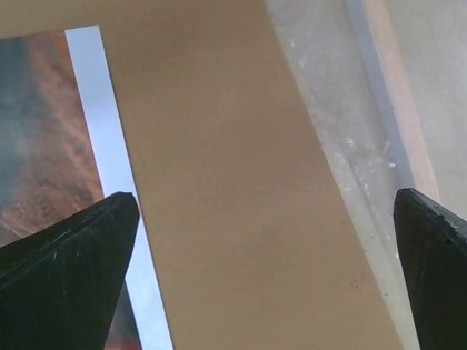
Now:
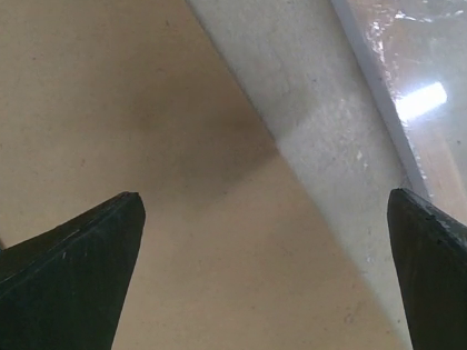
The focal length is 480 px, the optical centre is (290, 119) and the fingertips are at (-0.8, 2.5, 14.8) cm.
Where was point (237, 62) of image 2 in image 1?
[304, 91]
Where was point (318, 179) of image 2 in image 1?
[344, 176]
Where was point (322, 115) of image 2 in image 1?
[351, 133]
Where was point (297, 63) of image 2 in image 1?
[339, 97]
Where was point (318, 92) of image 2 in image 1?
[349, 117]
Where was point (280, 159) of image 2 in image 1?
[323, 158]
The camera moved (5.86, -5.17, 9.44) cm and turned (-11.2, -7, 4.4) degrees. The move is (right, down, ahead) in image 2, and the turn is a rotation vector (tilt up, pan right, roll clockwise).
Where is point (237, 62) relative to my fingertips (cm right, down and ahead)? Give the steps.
In image 1: (304, 91)
Lens distortion: small
With the camera's turn undone = (304, 91) rotated by (11.2, 7, -4.4) degrees = (359, -10)
Disparity in x = 359 - 237 = 122 px
Pixels from centre = 359 - 290 = 69 px
Depth = (focal length · move right - pixels from centre · move ahead) / disparity = (480 · 5.86 - 69 · 9.44) / 122 = (2812.8 - 651.36) / 122 = 2161.44 / 122 = 17.7 cm
Right of the camera = (x - centre x) · depth / focal length = (237 - 290) · 17.7 / 480 = -2.0 cm
Down from the camera = (y - centre y) · depth / focal length = (62 - 119) · 17.7 / 480 = -2.1 cm
From the fingertips = (right, down, depth) - fingertips = (-2.0, -2.1, 17.7) - (-0.8, 2.5, 14.8) = (-1.2, -4.6, 2.9) cm
Between the fingers? no
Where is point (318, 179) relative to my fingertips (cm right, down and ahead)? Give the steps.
In image 1: (344, 176)
Lens distortion: small
With the camera's turn undone = (344, 176) rotated by (11.2, 7, -4.4) degrees = (405, 75)
Disparity in y = 75 - 179 = -104 px
Pixels from centre = 75 - 119 = -44 px
Depth = (focal length · move down - pixels from centre · move ahead) / disparity = (480 · (-5.17) - (-44) · 9.44) / (-104) = (-2481.6 - (-415.36)) / (-104) = -2066.24 / (-104) = 19.9 cm
Right of the camera = (x - centre x) · depth / focal length = (318 - 290) · 19.9 / 480 = 1.2 cm
Down from the camera = (y - centre y) · depth / focal length = (179 - 119) · 19.9 / 480 = 2.5 cm
From the fingertips = (right, down, depth) - fingertips = (1.2, 2.5, 19.9) - (-0.8, 2.5, 14.8) = (2.0, 0.0, 5.1) cm
Between the fingers? no
